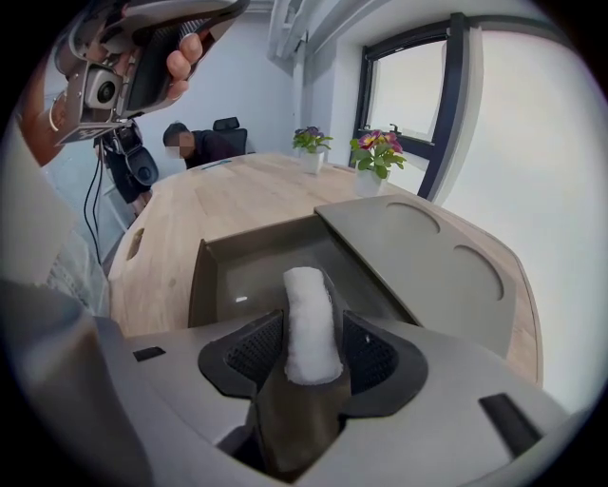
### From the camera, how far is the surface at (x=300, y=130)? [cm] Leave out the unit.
37.7

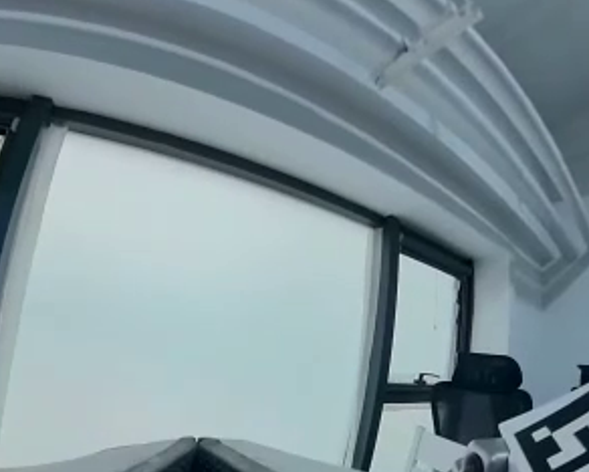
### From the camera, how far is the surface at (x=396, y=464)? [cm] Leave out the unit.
147.7

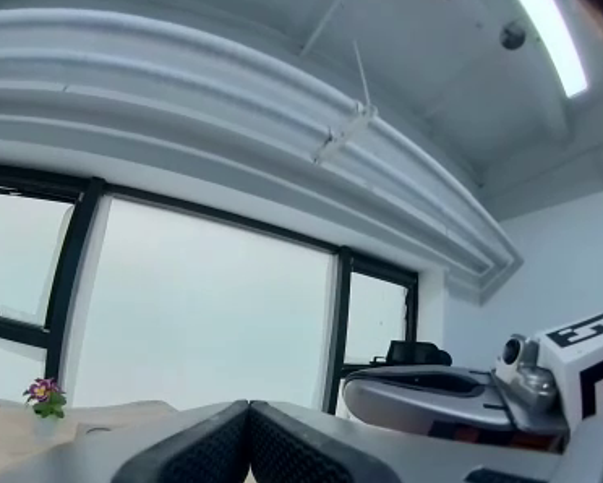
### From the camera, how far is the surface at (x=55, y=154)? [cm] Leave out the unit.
80.1

